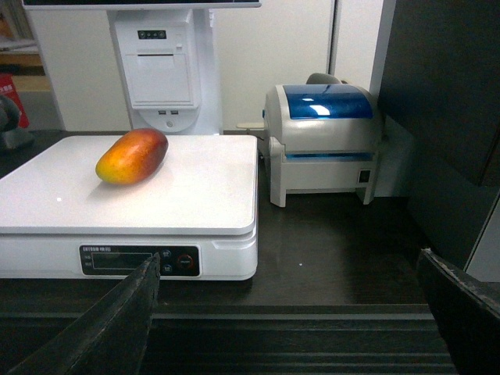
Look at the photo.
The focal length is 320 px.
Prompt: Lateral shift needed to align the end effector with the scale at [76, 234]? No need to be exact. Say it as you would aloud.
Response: left by twenty centimetres

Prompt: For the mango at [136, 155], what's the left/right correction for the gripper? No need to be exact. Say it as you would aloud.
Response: left by sixteen centimetres

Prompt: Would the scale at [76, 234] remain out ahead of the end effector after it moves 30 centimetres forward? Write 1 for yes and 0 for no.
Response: 0

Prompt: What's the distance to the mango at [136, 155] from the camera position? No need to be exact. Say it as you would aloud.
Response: thirty-nine centimetres

